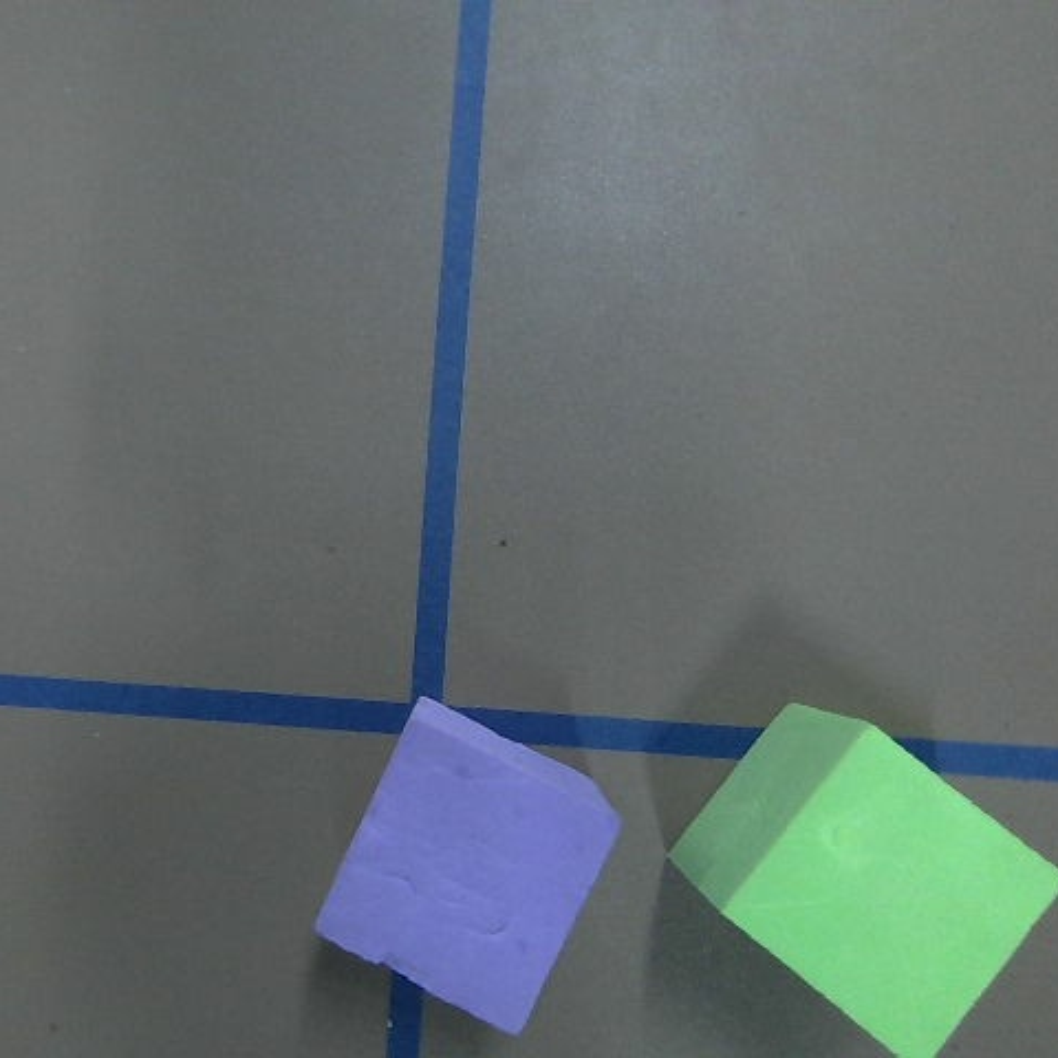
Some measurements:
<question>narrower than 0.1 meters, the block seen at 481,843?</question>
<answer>Yep.</answer>
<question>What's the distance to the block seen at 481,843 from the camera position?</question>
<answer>26.0 centimeters.</answer>
